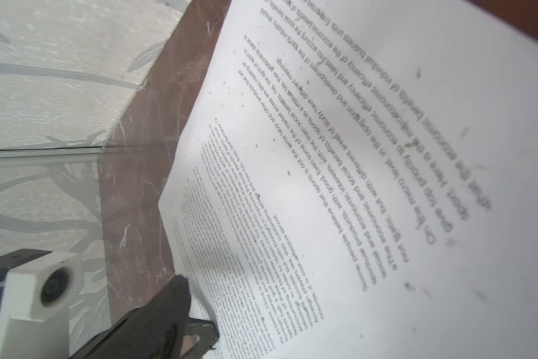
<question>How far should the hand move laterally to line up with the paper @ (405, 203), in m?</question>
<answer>0.045 m to the right, roughly.</answer>
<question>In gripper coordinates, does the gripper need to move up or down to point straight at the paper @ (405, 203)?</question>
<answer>You'd move up.</answer>
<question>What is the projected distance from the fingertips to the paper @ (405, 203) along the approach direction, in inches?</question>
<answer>About 0.5 in, forward only.</answer>
